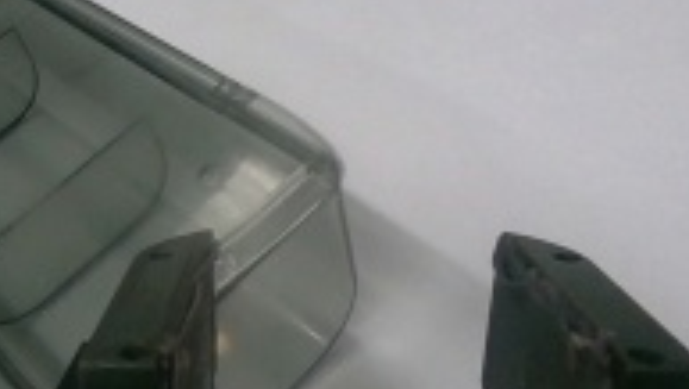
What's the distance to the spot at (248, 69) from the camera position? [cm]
~21.9 cm

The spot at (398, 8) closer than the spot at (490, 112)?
Nope

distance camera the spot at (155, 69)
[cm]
~15.2 cm

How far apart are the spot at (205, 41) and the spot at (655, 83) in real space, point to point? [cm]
~12.1 cm

